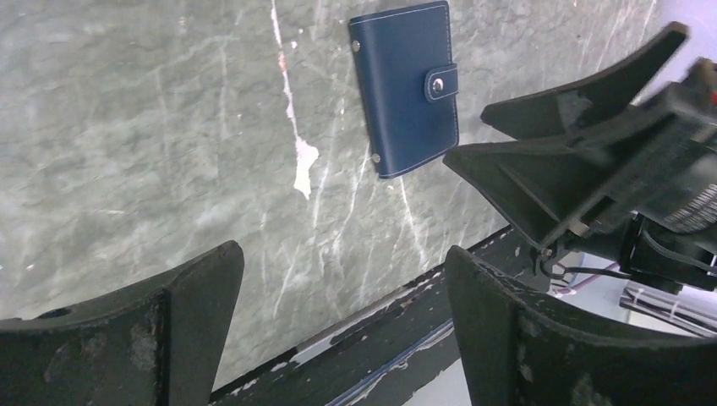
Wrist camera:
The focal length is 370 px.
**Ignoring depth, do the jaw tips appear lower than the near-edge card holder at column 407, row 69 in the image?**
yes

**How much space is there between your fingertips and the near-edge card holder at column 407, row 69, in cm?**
14.3

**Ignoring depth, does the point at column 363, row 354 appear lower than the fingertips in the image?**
yes

